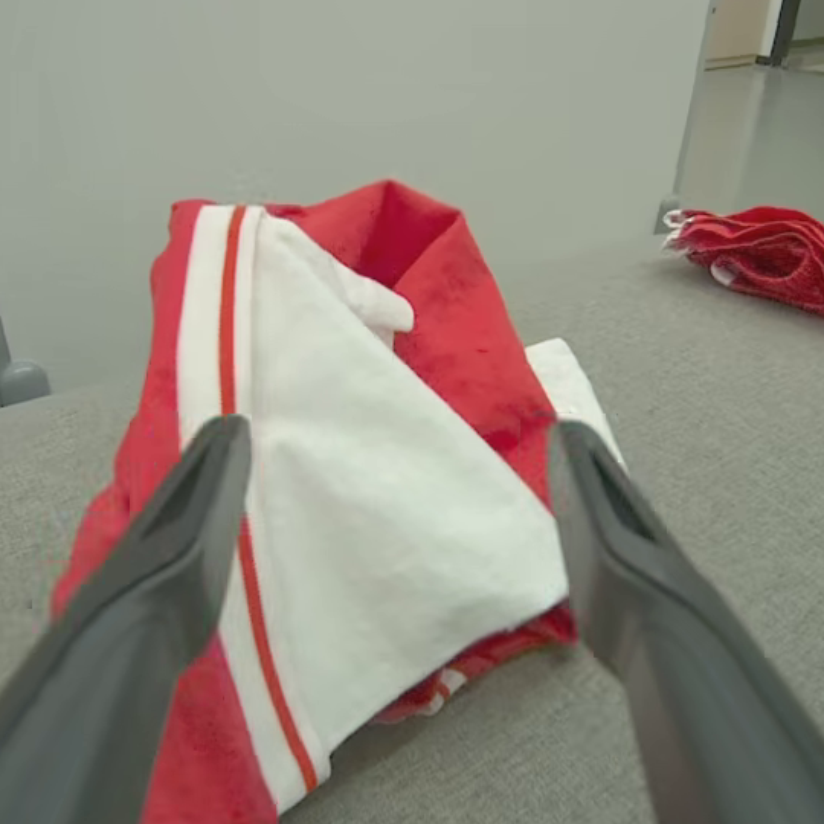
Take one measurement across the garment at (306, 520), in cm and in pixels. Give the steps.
True size ~ 14.2 cm
Opposite edges: (200, 202), (372, 717)
Size in the image = sqrt((372 - 200)**2 + (717 - 202)**2) = 543 px
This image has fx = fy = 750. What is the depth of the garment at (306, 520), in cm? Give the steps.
Depth = focal length * true size / size in the image = 750 * 14.2 / 543 = 19.6 cm
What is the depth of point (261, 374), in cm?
18.5
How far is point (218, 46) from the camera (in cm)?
66.2
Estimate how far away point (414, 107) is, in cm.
80.9
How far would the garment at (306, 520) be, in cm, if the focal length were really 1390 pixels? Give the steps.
Depth = focal length * true size / size in the image = 1390 * 14.2 / 543 = 36.3 cm
